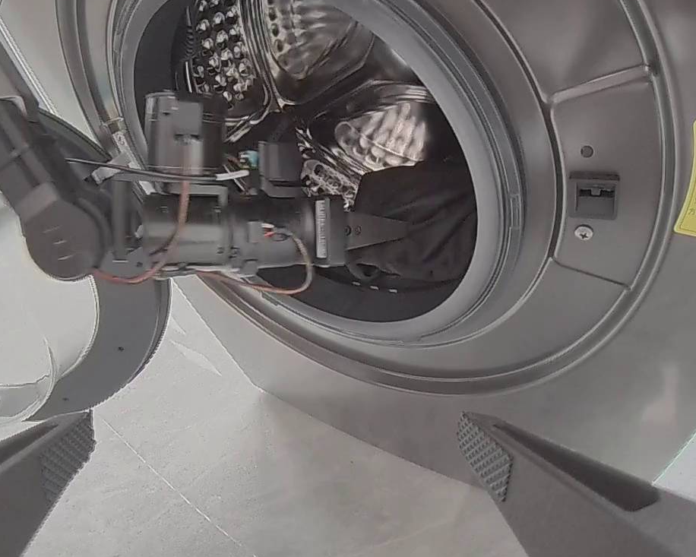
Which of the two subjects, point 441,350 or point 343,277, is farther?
point 343,277

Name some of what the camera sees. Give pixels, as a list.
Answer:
- black garment [423,219]

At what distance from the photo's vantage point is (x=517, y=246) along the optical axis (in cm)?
20.2

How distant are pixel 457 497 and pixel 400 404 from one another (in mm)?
208

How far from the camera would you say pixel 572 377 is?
248 mm

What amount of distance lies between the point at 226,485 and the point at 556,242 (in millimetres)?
618

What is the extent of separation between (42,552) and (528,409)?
0.848 metres

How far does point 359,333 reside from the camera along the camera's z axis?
35.2 centimetres

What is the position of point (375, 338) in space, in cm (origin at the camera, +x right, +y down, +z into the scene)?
(2.4, 5.1, 34.3)

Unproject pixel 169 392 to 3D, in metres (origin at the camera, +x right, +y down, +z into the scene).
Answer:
(-0.367, 0.252, 0.773)

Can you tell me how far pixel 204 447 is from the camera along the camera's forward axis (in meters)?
0.658

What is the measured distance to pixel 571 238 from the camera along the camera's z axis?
0.599 ft

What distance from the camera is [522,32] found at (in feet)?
0.417

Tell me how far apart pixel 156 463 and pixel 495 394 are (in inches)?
24.72

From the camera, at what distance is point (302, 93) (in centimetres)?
54.6

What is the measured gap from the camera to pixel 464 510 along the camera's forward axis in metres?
0.491

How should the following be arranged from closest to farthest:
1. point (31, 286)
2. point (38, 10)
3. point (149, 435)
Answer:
point (38, 10), point (31, 286), point (149, 435)

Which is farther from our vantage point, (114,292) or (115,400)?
(115,400)
